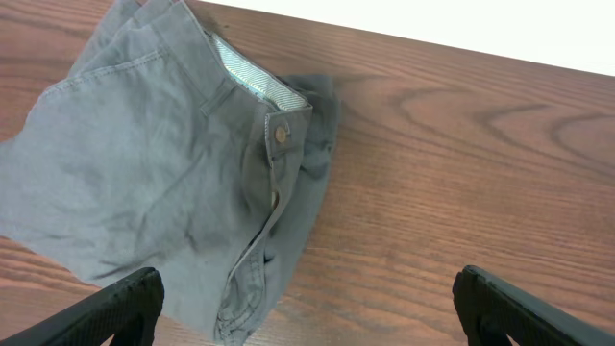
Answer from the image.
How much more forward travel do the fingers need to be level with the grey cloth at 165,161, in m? That'd be 0.19 m.
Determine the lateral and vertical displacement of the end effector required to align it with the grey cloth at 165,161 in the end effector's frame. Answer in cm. Shift 13 cm to the left and 4 cm down.
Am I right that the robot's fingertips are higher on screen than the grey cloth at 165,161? No.
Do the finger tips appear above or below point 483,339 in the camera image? The finger tips appear above point 483,339 in the camera image.
